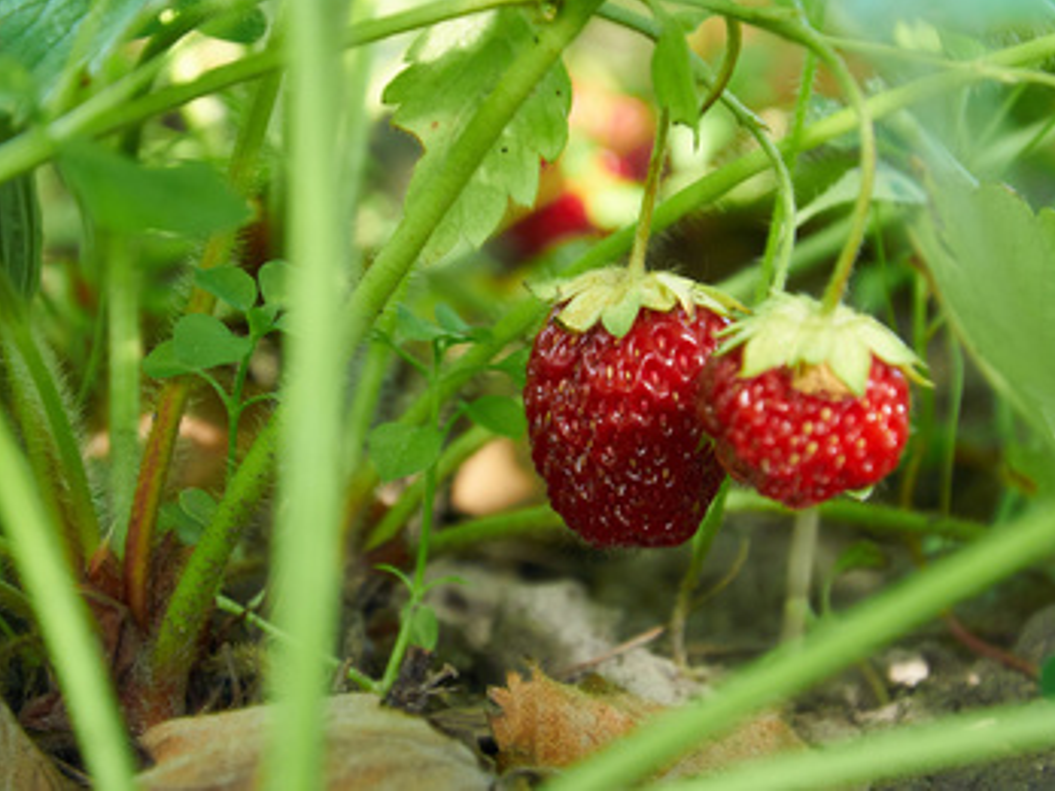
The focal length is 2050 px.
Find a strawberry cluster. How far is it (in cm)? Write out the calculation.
Position in the image: (706, 406)
Edges: (527, 415), (907, 393)
Size in pixels = √((907 − 527)² + (415 − 393)²) = 381 px
True size ≈ 4.6 cm
Distance = focal length × true size ÷ size in pixels = 2050 × 4.6 ÷ 381 = 24.8 cm
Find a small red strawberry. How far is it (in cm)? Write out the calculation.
Position in the image: (624, 409)
Edges: (624, 272), (624, 546)
Size in pixels = 546 − 272 = 274 px
True size ≈ 3.4 cm
Distance = focal length × true size ÷ size in pixels = 2050 × 3.4 ÷ 274 = 25.4 cm
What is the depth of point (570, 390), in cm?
25.3
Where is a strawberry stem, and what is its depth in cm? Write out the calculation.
Position in the image: (861, 171)
Edges: (813, 28), (840, 299)
Size in pixels = √((840 − 813)² + (299 − 28)²) = 272 px
True size ≈ 3.0 cm
Distance = focal length × true size ÷ size in pixels = 2050 × 3.0 ÷ 272 = 22.6 cm
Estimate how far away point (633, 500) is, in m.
0.253
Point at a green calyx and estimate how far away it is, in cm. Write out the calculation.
Position in the image: (816, 345)
Edges: (725, 330), (922, 363)
Size in pixels = √((922 − 725)² + (363 − 330)²) = 200 px
True size ≈ 2.2 cm
Distance = focal length × true size ÷ size in pixels = 2050 × 2.2 ÷ 200 = 22.6 cm
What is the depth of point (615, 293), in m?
0.254
